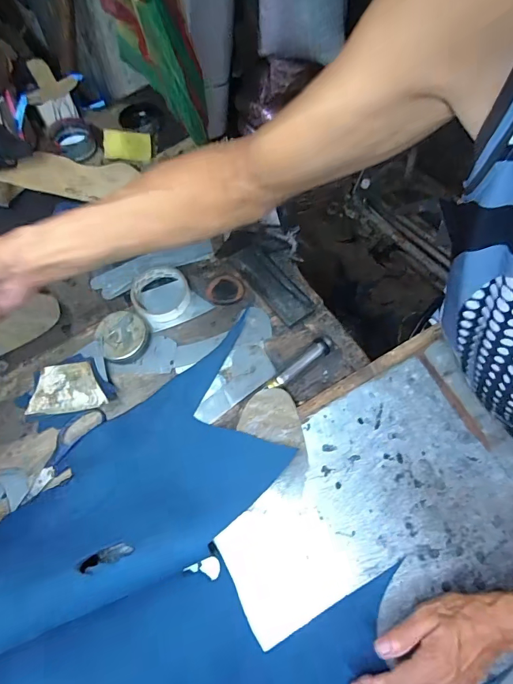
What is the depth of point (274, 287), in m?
0.575
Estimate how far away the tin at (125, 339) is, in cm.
54.9
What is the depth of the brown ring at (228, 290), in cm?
58.6
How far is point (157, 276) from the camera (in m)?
0.566
